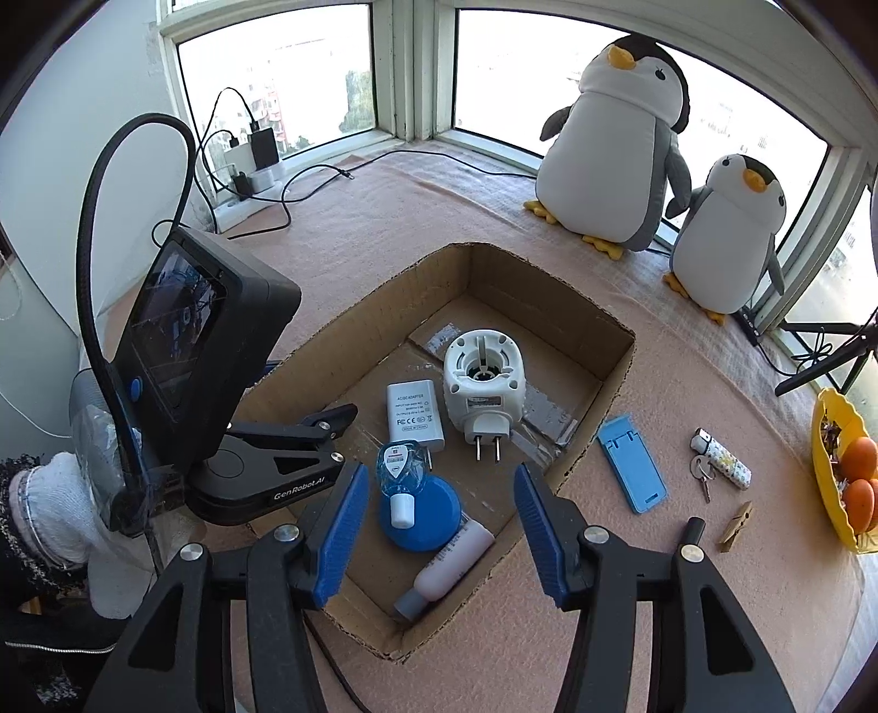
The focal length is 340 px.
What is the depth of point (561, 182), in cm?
35.6
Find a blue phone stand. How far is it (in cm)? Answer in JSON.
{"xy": [631, 467], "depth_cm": 22.4}
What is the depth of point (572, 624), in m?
0.170
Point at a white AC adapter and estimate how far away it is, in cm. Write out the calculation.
Pixel: (412, 414)
Endpoints: (387, 419), (439, 414)
Span in the image = √((439 - 387)² + (419 - 414)²) = 52 px
Actual span ≈ 3.4 cm
Distance from the camera = focal length × actual span / span in the image = 340 × 3.4 / 52 = 22.2 cm
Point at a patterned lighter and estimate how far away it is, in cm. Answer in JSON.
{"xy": [725, 458], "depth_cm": 21.7}
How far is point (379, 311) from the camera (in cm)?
24.4
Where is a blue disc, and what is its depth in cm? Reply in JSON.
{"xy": [434, 521], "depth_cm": 18.7}
